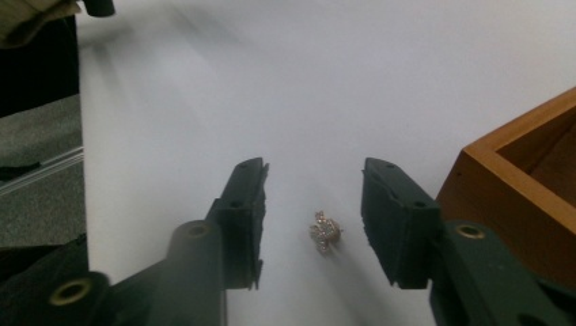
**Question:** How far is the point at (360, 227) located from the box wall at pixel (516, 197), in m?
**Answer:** Just about 0.065 metres.

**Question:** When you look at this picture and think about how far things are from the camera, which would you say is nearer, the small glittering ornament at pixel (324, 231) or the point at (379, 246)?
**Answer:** The point at (379, 246), it seems.

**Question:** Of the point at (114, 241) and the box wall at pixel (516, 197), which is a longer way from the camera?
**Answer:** The point at (114, 241) lies farther out.

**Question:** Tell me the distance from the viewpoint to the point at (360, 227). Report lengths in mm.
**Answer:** I'd say 138 millimetres.

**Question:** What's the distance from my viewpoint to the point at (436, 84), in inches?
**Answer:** I'd say 7.8 inches.

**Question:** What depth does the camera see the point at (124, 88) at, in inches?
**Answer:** Around 9.4 inches.

